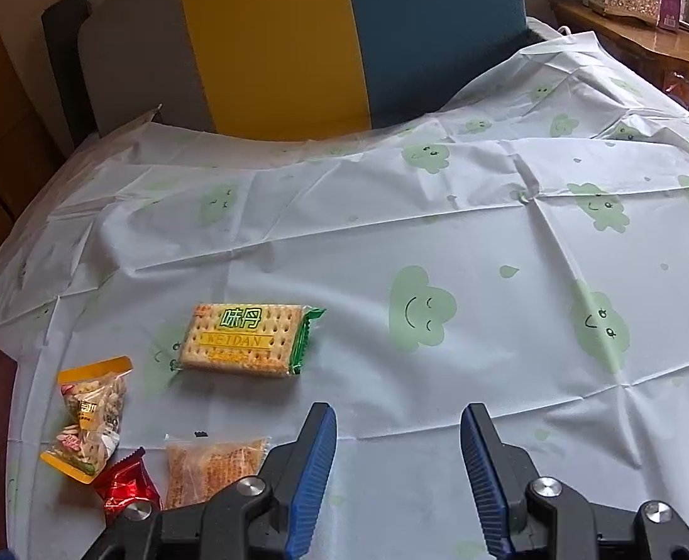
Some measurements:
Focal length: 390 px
Prompt: How much larger is the depth of the point at (648, 36) than that of the point at (251, 337) in cm?
Response: around 28.1cm

Prompt: Estimate the distance that separates the point at (648, 36) and the point at (639, 361). Report lengths in cm.
Response: around 84.2cm

Prompt: How long would a straight line from the point at (266, 556) to the point at (330, 163) be in cm?
Response: around 36.7cm

Prompt: What's the camera depth reading for the point at (330, 163) in cm?
Response: around 38.4cm

Prompt: Tell me the distance between the camera and the point at (266, 556). Report lengths in cm.
Response: around 5.9cm

Prompt: Depth-wise, the point at (232, 184) or the point at (617, 414): which comes first?
Response: the point at (617, 414)

Prompt: Compute the depth of the point at (639, 361) in camera coordinates. Report lengths in cm.
Response: around 18.4cm

